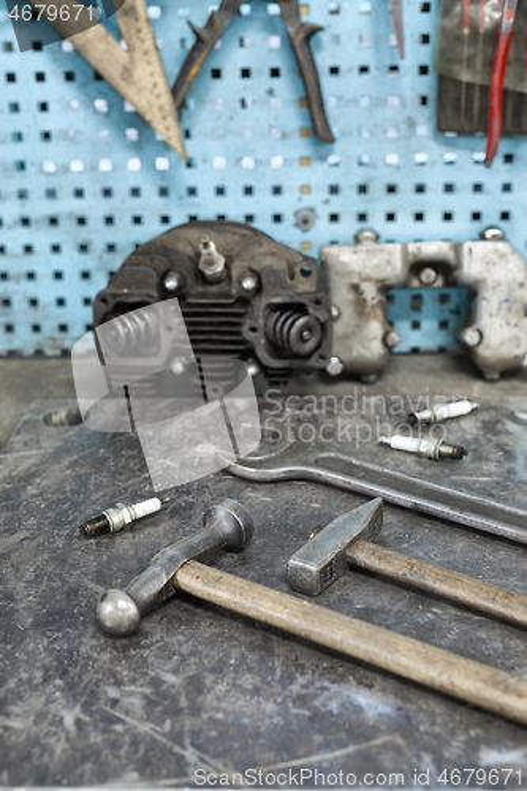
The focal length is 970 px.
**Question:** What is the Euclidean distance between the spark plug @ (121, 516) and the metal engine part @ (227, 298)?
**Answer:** 255 millimetres

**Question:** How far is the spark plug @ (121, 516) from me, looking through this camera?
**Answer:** 677 millimetres

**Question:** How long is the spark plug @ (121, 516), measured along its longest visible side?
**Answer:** 66 millimetres

